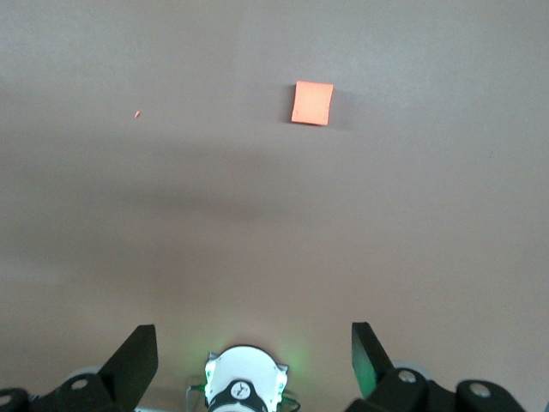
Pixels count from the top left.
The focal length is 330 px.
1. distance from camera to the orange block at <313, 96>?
56.0 cm, roughly.
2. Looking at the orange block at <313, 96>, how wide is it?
The orange block at <313, 96>: about 5.8 cm.
